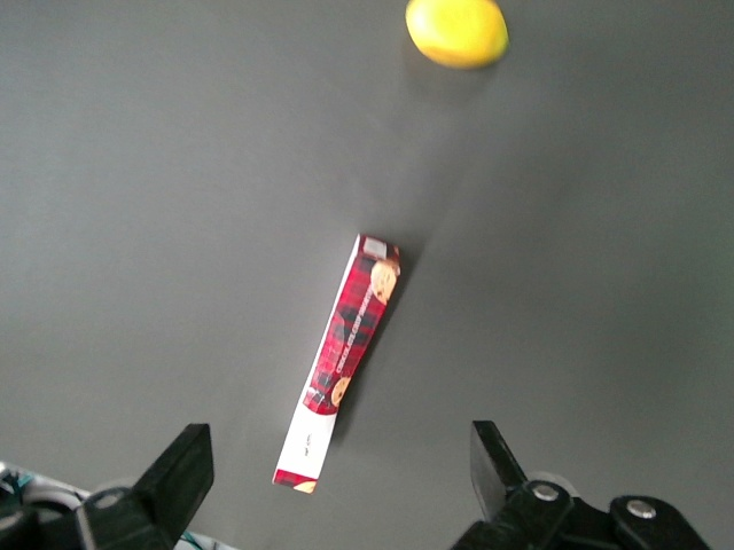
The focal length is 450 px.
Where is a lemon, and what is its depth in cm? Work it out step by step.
Location: (458, 31)
Opposite edges: (410, 34), (508, 34)
Size in pixels = 508 - 410 = 98 px
Physical size ≈ 8.2 cm
Depth = focal length · physical size / size in pixels = 450 · 8.2 / 98 = 37.7 cm
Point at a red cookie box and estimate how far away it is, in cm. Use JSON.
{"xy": [338, 362], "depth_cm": 38.8}
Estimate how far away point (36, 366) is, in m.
0.48
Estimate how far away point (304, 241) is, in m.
0.44
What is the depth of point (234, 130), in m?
0.41
